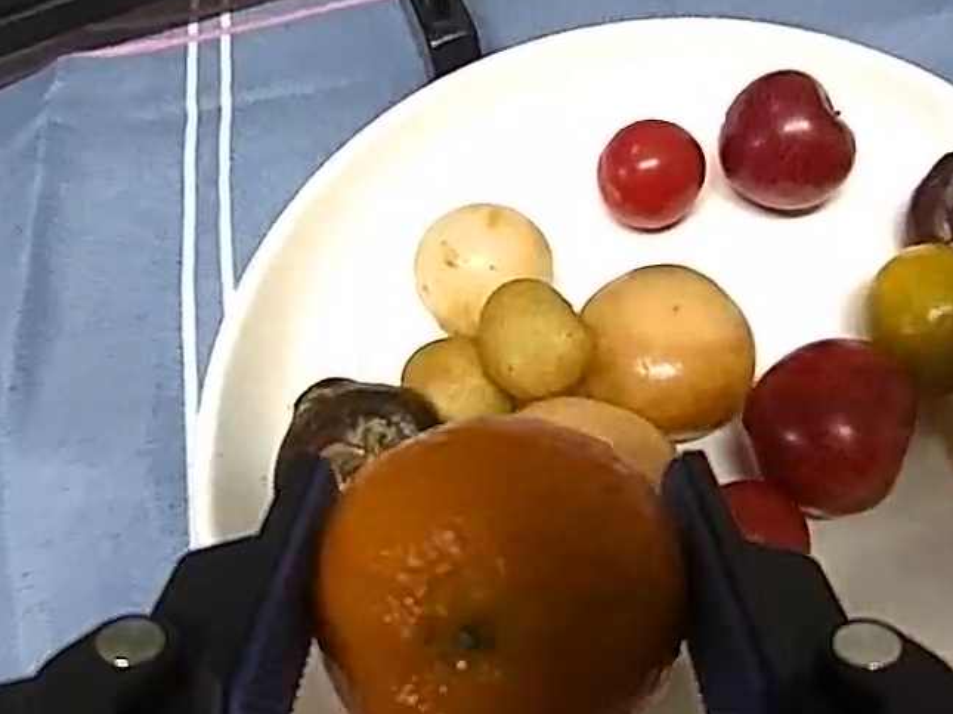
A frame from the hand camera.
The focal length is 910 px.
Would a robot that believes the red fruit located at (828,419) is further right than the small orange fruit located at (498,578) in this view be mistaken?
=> no
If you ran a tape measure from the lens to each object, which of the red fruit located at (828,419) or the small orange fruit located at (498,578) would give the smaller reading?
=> the small orange fruit
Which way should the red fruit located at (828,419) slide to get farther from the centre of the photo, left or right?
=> right
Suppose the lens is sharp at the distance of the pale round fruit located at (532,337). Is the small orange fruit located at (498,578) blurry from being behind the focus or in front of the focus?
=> in front of the focus
